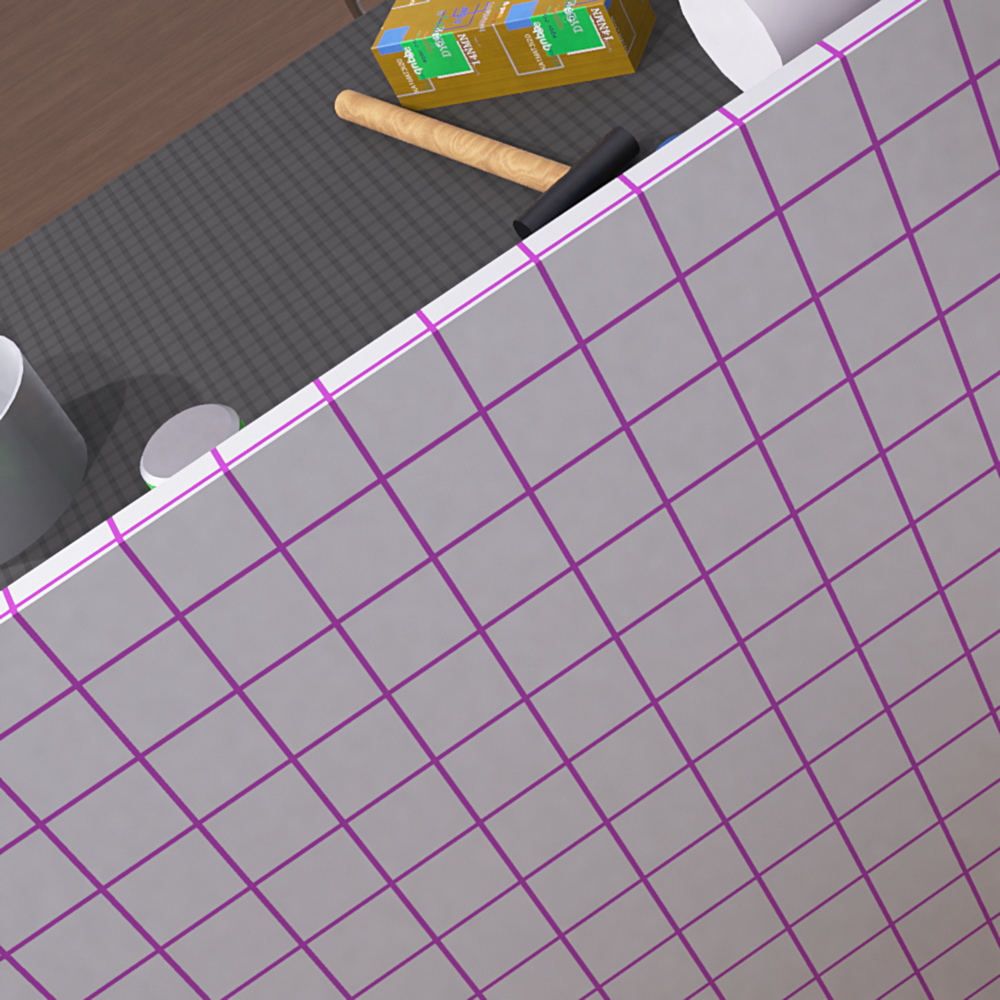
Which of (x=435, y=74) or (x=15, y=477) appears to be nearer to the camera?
(x=15, y=477)

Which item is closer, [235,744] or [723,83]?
[235,744]

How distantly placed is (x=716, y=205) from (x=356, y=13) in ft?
6.693

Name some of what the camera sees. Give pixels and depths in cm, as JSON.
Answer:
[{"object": "hammer", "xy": [501, 156], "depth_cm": 163.7}]

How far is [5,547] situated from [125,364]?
0.658 ft

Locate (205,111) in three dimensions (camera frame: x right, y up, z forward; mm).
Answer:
(-522, 688, 3796)

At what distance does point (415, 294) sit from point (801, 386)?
628mm

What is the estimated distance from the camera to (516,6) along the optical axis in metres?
1.693

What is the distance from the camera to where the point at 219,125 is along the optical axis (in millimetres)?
1909

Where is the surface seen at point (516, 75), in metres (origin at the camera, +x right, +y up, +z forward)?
(0.013, 0.341, 1.722)

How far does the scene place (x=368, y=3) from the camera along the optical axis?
3819mm

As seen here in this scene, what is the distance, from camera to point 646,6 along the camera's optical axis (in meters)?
1.710

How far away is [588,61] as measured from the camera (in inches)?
66.50

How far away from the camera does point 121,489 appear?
1.588 metres

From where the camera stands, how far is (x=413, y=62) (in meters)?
1.743

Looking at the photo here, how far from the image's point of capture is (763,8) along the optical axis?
4.216 feet

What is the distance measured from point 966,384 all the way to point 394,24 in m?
0.833

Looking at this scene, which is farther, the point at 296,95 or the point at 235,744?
the point at 296,95
